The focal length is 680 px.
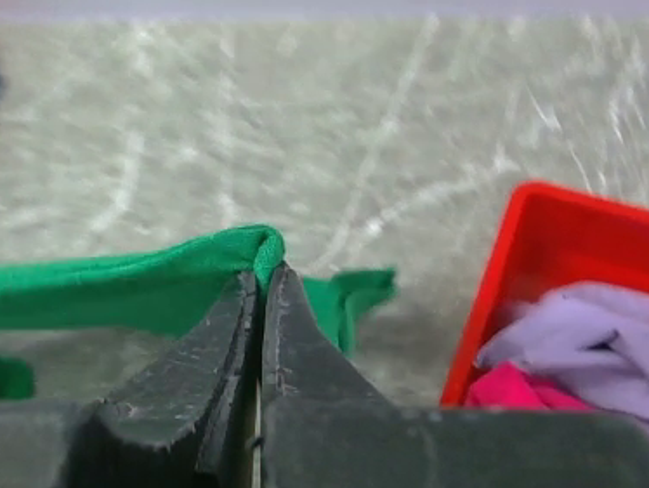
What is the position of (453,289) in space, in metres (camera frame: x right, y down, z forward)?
(0.113, 0.039, 0.613)

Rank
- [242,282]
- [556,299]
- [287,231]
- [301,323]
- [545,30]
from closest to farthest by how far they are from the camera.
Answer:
1. [301,323]
2. [242,282]
3. [556,299]
4. [287,231]
5. [545,30]

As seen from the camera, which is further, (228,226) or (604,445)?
(228,226)

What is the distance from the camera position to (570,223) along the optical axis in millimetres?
568

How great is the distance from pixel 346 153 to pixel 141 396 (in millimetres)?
624

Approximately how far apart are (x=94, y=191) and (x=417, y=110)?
0.352m

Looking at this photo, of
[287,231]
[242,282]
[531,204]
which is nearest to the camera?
[242,282]

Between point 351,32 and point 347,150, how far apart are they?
0.162 meters

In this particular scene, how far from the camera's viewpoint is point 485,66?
2.355 ft

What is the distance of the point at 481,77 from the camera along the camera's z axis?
71.2 cm

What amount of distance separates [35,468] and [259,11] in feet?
2.682

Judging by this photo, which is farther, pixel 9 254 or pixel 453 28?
pixel 453 28

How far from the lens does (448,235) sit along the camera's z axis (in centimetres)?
63.8

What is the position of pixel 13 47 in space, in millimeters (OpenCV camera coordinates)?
(-398, -250, 836)

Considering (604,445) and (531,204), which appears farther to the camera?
(531,204)

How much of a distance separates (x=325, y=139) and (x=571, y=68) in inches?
10.38

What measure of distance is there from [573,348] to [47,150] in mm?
579

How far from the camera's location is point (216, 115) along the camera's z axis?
2.426ft

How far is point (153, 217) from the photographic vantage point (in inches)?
27.18

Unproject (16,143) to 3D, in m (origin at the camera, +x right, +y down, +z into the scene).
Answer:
(-0.355, -0.116, 0.761)

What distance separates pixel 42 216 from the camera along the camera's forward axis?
711 mm

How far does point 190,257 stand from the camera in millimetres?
143

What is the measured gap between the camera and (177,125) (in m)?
0.740
